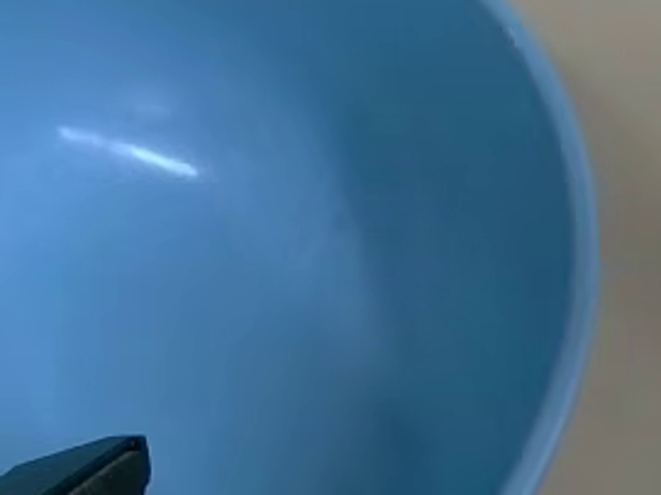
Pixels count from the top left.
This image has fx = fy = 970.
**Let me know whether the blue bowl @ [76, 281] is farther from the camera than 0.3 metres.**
no

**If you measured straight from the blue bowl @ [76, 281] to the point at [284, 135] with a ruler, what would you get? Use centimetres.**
Looks like 4.6 centimetres.

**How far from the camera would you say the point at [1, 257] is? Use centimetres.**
I'd say 17.8 centimetres.

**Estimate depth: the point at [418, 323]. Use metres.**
0.152 metres.

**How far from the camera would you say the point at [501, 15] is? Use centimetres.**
It's 13.2 centimetres away.

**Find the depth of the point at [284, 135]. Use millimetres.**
That's 178 millimetres.

